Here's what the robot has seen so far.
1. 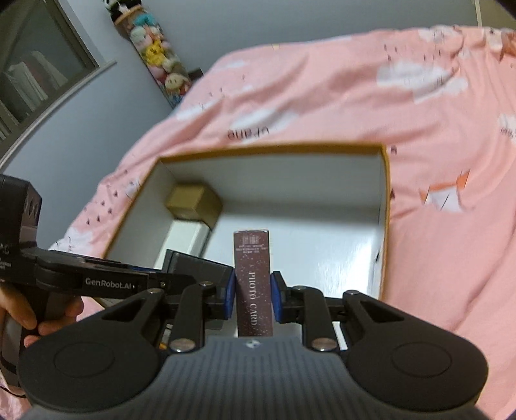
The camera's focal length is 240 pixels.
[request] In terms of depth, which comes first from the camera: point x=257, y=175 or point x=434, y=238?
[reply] Point x=434, y=238.
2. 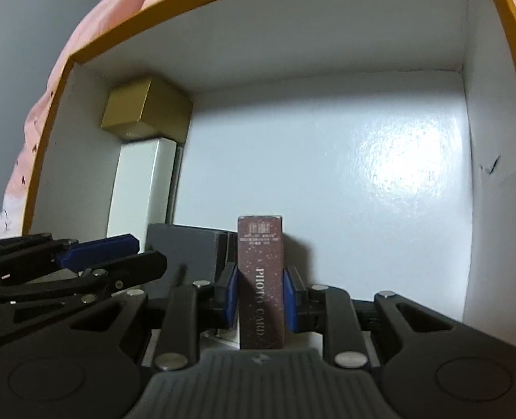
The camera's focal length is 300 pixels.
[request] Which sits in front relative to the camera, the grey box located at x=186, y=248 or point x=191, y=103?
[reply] The grey box located at x=186, y=248.
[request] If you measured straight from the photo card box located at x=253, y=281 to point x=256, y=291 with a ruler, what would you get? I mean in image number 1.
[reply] 0.6 cm.
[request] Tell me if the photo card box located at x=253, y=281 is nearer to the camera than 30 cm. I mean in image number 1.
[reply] Yes.
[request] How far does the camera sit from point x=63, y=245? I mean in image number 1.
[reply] 42.9 cm.
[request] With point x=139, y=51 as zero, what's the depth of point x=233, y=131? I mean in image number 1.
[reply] -98.7 cm.
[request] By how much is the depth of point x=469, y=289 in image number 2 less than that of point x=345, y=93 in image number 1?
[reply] 26.7 cm.
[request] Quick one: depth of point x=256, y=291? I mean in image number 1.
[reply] 13.2 cm.
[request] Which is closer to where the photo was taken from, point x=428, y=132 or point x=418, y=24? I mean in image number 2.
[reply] Point x=418, y=24.
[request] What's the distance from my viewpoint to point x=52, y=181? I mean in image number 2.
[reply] 20.9 cm.
